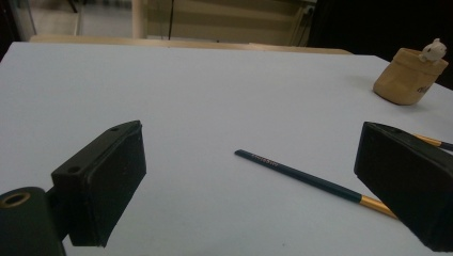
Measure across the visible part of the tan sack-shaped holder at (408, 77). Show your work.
Physical span ≈ 7.2 cm
Opposite edges: (391, 62), (428, 89)
Span in the image = √((428 − 391)² + (89 − 62)²) = 46 px
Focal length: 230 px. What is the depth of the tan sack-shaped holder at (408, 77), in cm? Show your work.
Depth = focal length × physical span / span in the image = 230 × 7.2 / 46 = 36.0 cm
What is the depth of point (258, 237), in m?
0.15
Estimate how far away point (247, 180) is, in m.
0.19
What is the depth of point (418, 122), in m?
0.35
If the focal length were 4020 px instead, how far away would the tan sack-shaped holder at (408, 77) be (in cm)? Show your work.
Depth = focal length × physical span / span in the image = 4020 × 7.2 / 46 = 629.2 cm
